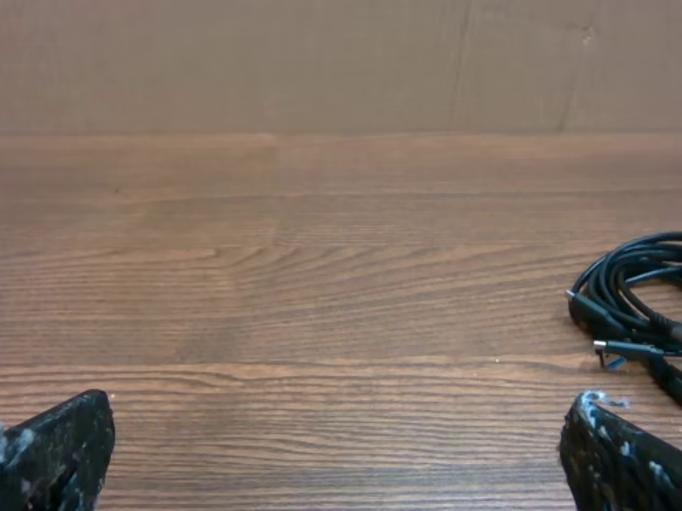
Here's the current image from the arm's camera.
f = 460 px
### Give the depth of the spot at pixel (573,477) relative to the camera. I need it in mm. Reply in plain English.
The z-distance from the camera to the spot at pixel (573,477) is 91 millimeters.

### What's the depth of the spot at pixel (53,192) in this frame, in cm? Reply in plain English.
The range from the camera to the spot at pixel (53,192) is 46.1 centimeters.

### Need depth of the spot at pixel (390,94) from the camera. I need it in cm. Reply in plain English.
From where the picture was taken, the spot at pixel (390,94) is about 56.7 centimeters away.

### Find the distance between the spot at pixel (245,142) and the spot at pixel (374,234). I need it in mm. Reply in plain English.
The direct distance between the spot at pixel (245,142) and the spot at pixel (374,234) works out to 248 millimeters.

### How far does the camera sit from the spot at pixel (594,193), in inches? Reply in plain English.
In camera coordinates, the spot at pixel (594,193) has a depth of 18.1 inches.

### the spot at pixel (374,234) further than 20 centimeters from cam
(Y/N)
Y

